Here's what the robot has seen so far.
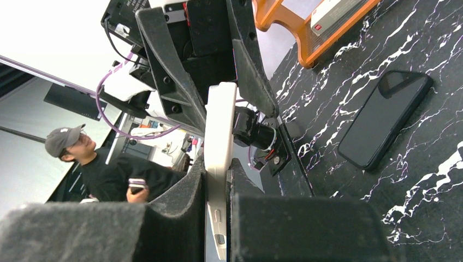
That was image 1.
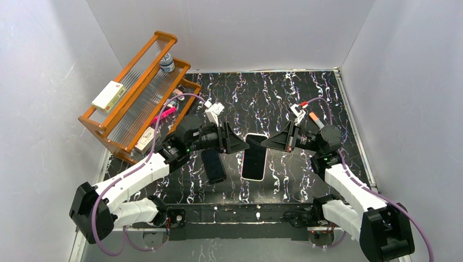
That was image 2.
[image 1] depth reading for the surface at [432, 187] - 262 mm
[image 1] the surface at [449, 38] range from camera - 306 mm
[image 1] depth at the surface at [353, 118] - 402 mm
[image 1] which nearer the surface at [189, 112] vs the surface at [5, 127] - The surface at [189, 112]
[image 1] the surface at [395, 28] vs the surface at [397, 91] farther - The surface at [395, 28]
